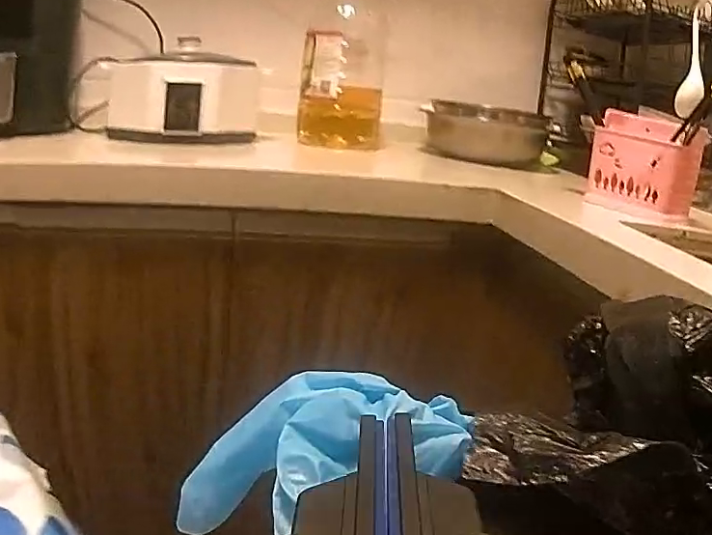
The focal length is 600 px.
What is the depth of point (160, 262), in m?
0.73
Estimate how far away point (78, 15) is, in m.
0.95
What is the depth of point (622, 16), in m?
1.04
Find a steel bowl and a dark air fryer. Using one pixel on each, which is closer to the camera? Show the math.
Steel bowl: at (467, 131), depth ≈ 111.5 cm
Dark air fryer: at (22, 27), depth ≈ 84.4 cm
Compare the depths: 84.4 < 111.5
Closer: dark air fryer
